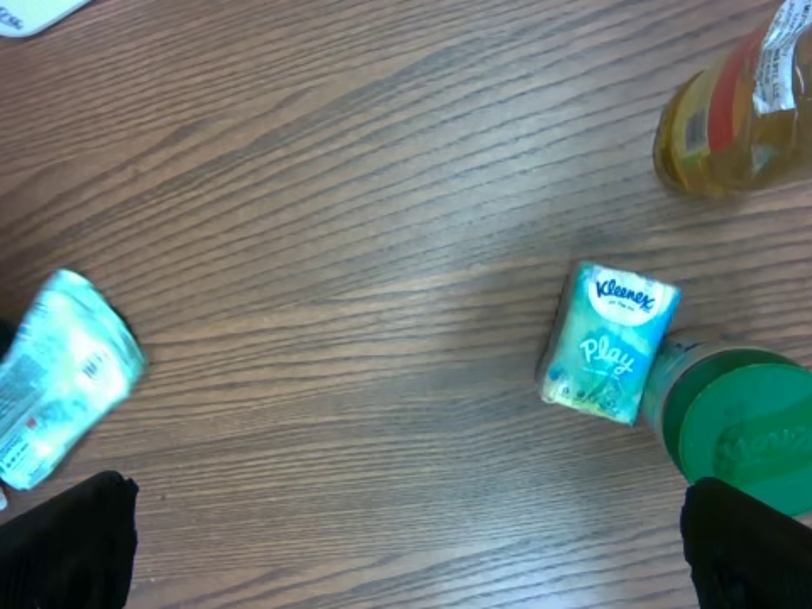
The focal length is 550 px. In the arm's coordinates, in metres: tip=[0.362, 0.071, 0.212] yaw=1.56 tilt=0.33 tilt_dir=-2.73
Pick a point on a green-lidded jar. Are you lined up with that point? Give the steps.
Green-lidded jar: at (751, 422)
Where the gripper would land: (478, 316)
Gap right in the image: about 0.111 m
Gap up in the image: about -0.027 m
Image right, in the arm's axes = (cos(yaw), sin(yaw)) = (cos(1.56), sin(1.56)) = (0.011, 1.000)
Image up, in the arm's axes = (-sin(yaw), cos(yaw)) = (-1.000, 0.011)
Move = gap right * image right + gap up * image up = 0.111 * (0.011, 1.000) + (-0.027) * (-1.000, 0.011) = (0.028, 0.111) m
New position = tip + move = (0.362, 0.071) + (0.028, 0.111) = (0.390, 0.182) m
Length of the move = sqrt(0.028^2 + 0.111^2) = 0.114 m
Lined up (within 0.02 m)? 0.114 >= 0.02, so no
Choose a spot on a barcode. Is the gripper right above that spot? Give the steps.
Barcode: at (699, 120)
Where the gripper would land: (478, 316)
Gap right in the image: about 0.090 m
Gap up in the image: about 0.092 m
Image right, in the arm's axes = (cos(yaw), sin(yaw)) = (cos(1.56), sin(1.56)) = (0.011, 1.000)
Image up, in the arm's axes = (-sin(yaw), cos(yaw)) = (-1.000, 0.011)
Move = gap right * image right + gap up * image up = 0.090 * (0.011, 1.000) + 0.092 * (-1.000, 0.011) = (-0.091, 0.091) m
New position = tip + move = (0.362, 0.071) + (-0.091, 0.091) = (0.271, 0.162) m
Length of the move = sqrt((-0.091)^2 + 0.091^2) = 0.129 m
Lined up (within 0.02 m)? 0.129 >= 0.02, so no
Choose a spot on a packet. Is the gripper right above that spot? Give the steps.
Packet: at (66, 373)
Where the gripper would land: (478, 316)
Gap right in the image: about -0.252 m
Gap up in the image: about -0.039 m
Image right, in the arm's axes = (cos(yaw), sin(yaw)) = (cos(1.56), sin(1.56)) = (0.011, 1.000)
Image up, in the arm's axes = (-sin(yaw), cos(yaw)) = (-1.000, 0.011)
Move = gap right * image right + gap up * image up = -0.252 * (0.011, 1.000) + (-0.039) * (-1.000, 0.011) = (0.036, -0.252) m
New position = tip + move = (0.362, 0.071) + (0.036, -0.252) = (0.398, -0.181) m
Length of the move = sqrt(0.036^2 + (-0.252)^2) = 0.255 m
Lined up (within 0.02 m)? 0.255 >= 0.02, so no
